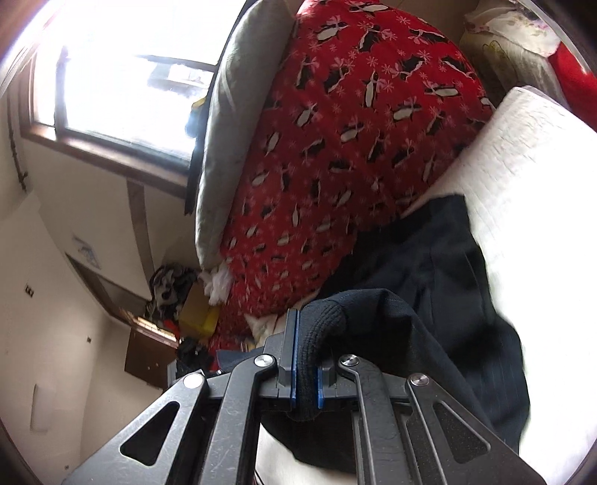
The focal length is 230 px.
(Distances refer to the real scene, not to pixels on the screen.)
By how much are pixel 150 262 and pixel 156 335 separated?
2.44m

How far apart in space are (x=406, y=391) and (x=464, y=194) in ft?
0.96

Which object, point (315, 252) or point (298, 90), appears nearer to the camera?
point (298, 90)

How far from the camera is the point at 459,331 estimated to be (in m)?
0.15

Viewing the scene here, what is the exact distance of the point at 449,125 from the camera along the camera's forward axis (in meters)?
0.26

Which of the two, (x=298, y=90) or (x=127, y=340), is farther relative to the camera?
(x=127, y=340)

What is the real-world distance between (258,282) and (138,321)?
3.30m

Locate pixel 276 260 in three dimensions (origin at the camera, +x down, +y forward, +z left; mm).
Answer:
(18, 607, 60)

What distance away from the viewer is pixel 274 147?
36.7cm

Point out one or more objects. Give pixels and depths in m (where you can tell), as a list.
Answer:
- navy cloth (440,284): 0.184 m
- bed (530,179)
- yellow box (198,313): 1.111 m
- bright window (123,75)

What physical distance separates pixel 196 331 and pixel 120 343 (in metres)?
3.06

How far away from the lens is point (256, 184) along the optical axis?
43.6 centimetres

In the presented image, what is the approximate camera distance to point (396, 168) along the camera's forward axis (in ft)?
1.16

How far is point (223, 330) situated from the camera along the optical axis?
112.2 centimetres

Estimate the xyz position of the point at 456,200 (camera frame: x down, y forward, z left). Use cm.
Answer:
(-6.6, 23.2, -19.6)

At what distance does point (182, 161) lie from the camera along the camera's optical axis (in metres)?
0.80

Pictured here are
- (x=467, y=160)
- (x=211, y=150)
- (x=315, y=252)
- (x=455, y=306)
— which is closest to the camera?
(x=455, y=306)

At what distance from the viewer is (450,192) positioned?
27.6 centimetres
